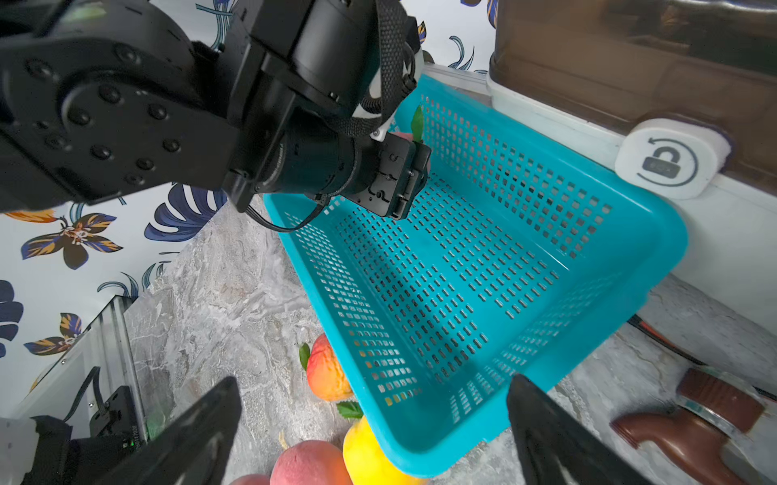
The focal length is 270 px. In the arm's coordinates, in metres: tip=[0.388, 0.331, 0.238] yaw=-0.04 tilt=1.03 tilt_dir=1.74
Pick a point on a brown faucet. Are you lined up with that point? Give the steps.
Brown faucet: pixel (689, 440)
Where the gripper would land if lowered straight down: (445, 404)
Gap right in the picture ~ 0.172 m
Gap up in the picture ~ -0.020 m
Picture right, in the arm's axes = (cos(yaw), sin(yaw)) = (cos(-0.04), sin(-0.04)) = (0.999, -0.040)
Picture up, in the arm's axes = (-sin(yaw), cos(yaw)) = (0.040, 0.999)
Move = gap right * picture right + gap up * picture up = 0.172 * (0.999, -0.040) + (-0.020) * (0.040, 0.999) = (0.171, -0.027) m
Target = tip + move = (0.388, 0.331) + (0.171, -0.027) = (0.559, 0.304) m
Distance to move = sqrt(0.171**2 + (-0.027)**2) = 0.173 m
Lined up (within 0.02 m)? 0.173 >= 0.02, so no
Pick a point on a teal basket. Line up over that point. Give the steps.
Teal basket: pixel (457, 297)
Where the gripper would land if lowered straight down: (445, 404)
Gap right in the picture ~ 0.024 m
Gap up in the picture ~ 0.103 m
Picture right, in the arm's axes = (cos(yaw), sin(yaw)) = (cos(-0.04), sin(-0.04)) = (0.999, -0.040)
Picture up, in the arm's axes = (-sin(yaw), cos(yaw)) = (0.040, 0.999)
Move = gap right * picture right + gap up * picture up = 0.024 * (0.999, -0.040) + 0.103 * (0.040, 0.999) = (0.028, 0.102) m
Target = tip + move = (0.388, 0.331) + (0.028, 0.102) = (0.416, 0.433) m
Distance to move = sqrt(0.028**2 + 0.102**2) = 0.106 m
Lined up to begin with (within 0.02 m)? 0.106 >= 0.02, so no
